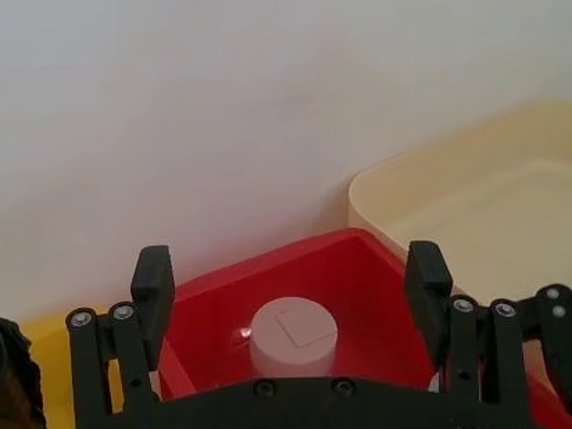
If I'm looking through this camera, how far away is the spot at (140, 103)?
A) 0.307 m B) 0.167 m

A)

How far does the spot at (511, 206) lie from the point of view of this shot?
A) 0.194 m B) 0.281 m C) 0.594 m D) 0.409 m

C)

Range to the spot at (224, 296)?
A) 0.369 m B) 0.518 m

A)

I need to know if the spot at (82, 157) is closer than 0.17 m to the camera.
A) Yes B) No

B)

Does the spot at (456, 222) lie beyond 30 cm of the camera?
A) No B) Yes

B)

